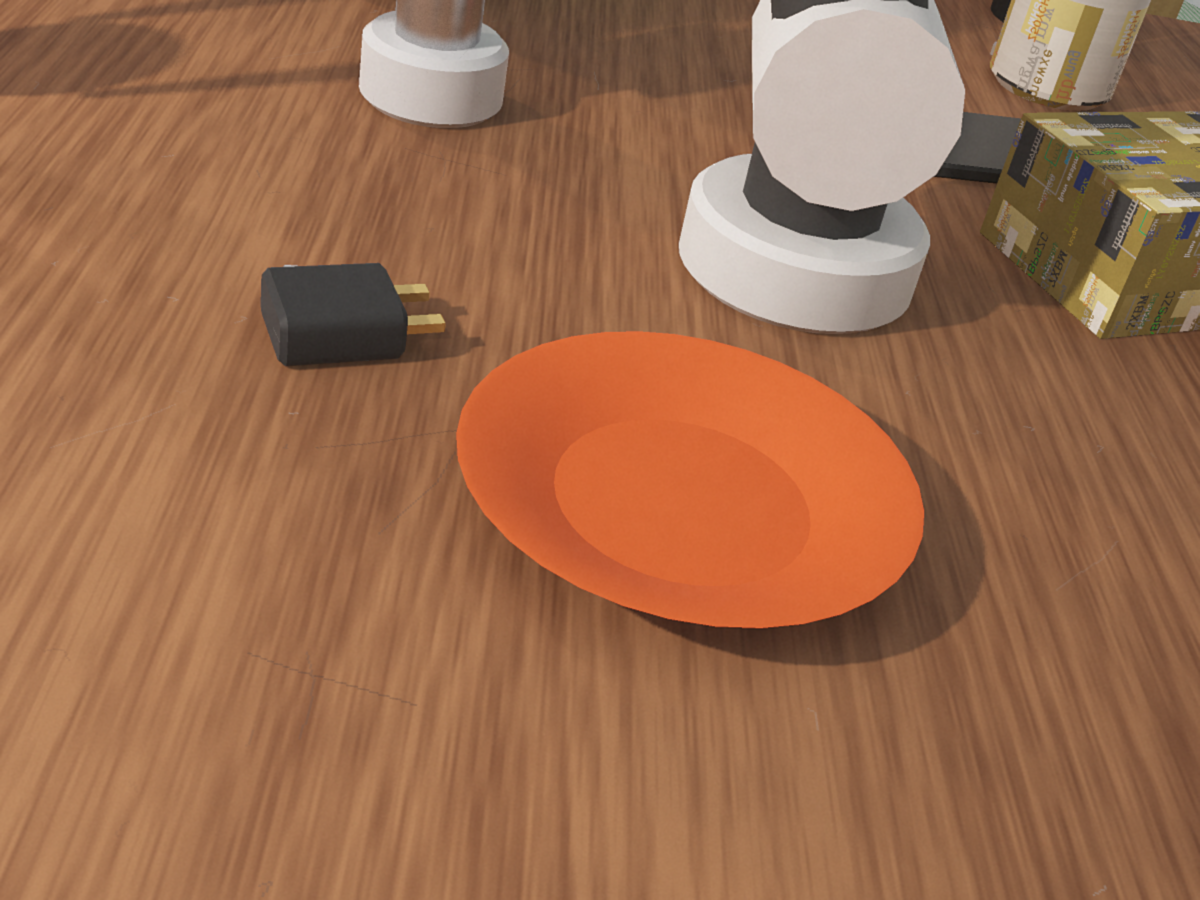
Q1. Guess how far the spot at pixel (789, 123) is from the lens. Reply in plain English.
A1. 21.5 in or so.

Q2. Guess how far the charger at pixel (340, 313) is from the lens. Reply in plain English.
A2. 19.9 in or so.

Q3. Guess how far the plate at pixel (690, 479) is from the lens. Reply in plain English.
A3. 19.3 in or so.

